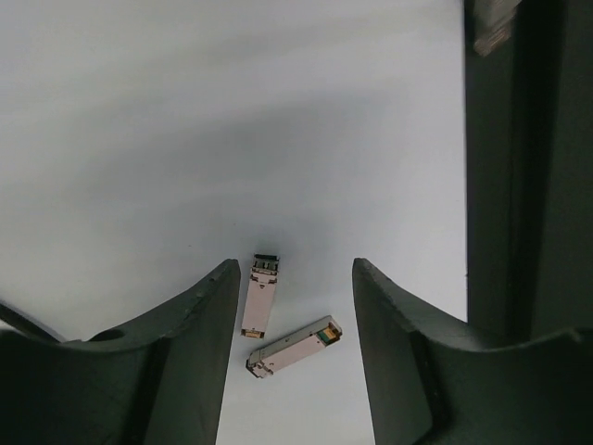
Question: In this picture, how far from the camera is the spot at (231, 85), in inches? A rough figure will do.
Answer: 5 inches.

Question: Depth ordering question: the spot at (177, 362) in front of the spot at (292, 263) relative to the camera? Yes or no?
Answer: Yes.

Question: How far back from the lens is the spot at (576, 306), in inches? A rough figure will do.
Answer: 8 inches.

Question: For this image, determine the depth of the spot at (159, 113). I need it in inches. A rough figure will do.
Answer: 6 inches.

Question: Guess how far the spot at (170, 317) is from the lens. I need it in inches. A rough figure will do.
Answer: 3 inches.

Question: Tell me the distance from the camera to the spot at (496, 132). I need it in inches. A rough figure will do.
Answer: 6 inches.

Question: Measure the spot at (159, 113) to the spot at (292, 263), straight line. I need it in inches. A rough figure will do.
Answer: 4 inches.

